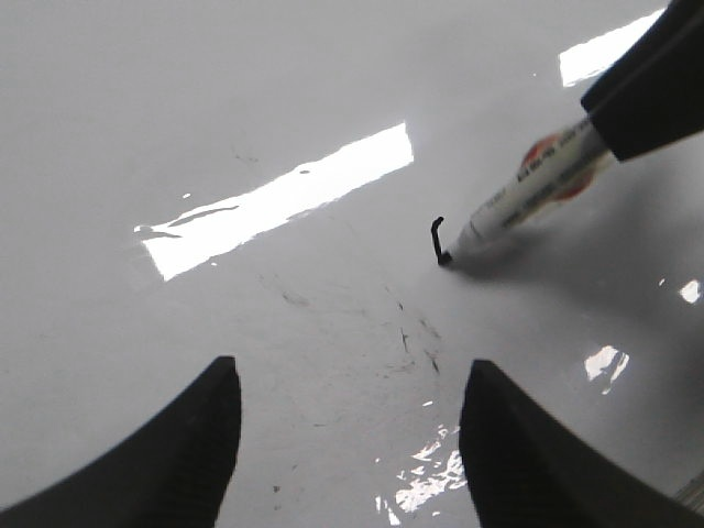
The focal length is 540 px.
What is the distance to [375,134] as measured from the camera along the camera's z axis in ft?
0.892

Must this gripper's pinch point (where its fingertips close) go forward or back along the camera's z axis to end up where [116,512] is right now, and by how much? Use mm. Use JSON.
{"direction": "back", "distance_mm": 54}

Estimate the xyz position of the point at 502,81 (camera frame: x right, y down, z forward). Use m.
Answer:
(0.082, -0.088, 0.300)

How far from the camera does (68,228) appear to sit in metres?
0.226

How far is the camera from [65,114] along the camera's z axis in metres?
0.246

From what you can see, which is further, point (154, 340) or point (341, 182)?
point (341, 182)

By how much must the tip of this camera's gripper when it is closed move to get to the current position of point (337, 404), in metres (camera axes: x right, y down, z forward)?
(-0.006, 0.032, 0.100)

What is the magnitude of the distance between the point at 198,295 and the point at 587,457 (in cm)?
17.5

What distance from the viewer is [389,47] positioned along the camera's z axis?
29.5cm

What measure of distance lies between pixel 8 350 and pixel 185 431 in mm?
161

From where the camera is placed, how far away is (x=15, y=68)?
250 mm

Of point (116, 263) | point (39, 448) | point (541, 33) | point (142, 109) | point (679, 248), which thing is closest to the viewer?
point (39, 448)

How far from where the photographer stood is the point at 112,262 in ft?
0.734

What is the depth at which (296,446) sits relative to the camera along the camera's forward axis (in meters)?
0.208

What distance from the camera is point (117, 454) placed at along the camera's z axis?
0.076 metres

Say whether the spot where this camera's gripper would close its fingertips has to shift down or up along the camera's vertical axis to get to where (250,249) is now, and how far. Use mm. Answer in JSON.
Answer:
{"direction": "up", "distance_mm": 30}

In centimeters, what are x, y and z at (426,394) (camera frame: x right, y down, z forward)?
(3.0, 6.3, 22.5)

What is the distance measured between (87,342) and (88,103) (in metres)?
0.111

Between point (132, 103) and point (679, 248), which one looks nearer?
point (132, 103)

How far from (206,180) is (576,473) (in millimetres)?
206

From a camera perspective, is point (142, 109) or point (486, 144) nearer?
point (142, 109)

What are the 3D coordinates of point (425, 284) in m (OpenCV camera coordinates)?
(0.033, 0.019, 0.244)

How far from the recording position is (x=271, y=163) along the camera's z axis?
255 mm

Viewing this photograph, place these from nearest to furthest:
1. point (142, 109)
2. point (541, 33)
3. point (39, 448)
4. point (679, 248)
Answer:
point (39, 448)
point (142, 109)
point (679, 248)
point (541, 33)

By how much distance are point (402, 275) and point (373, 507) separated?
0.094 m

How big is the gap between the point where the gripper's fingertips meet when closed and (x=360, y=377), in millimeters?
108

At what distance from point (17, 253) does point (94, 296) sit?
3.5cm
